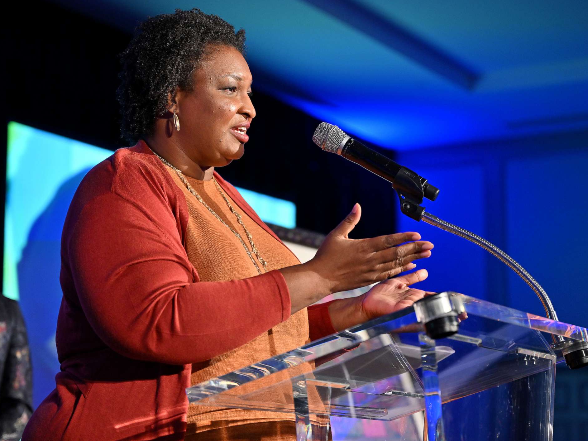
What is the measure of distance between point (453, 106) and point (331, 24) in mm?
2167

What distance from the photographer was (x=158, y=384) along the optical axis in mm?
1284

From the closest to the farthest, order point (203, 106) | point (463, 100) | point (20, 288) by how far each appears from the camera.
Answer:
point (203, 106)
point (20, 288)
point (463, 100)

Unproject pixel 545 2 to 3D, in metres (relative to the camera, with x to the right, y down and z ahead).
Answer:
(1.62, -1.40, 5.66)

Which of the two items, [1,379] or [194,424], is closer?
[194,424]

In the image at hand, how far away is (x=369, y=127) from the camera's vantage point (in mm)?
7990

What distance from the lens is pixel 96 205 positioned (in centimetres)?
132

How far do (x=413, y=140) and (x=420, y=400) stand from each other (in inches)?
292

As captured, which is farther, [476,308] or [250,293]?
[250,293]

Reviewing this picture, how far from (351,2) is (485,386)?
187 inches

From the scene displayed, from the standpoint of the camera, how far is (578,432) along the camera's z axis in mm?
7555

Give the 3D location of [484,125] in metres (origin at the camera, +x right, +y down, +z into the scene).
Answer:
(1.75, -0.87, 8.04)

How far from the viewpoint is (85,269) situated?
4.14 ft

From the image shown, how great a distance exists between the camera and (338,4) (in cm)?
560

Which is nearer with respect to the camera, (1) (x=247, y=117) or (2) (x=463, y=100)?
(1) (x=247, y=117)

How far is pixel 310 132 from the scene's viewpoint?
729cm

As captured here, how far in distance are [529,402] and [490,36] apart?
17.7 ft

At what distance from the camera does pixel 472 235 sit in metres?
1.40

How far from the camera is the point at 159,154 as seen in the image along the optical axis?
1639mm

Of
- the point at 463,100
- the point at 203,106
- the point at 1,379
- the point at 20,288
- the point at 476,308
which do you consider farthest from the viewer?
the point at 463,100

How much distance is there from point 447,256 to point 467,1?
3.34m

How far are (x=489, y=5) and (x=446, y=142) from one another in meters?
3.00

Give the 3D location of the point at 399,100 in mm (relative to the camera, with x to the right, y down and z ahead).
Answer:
(873, -994, 7226)
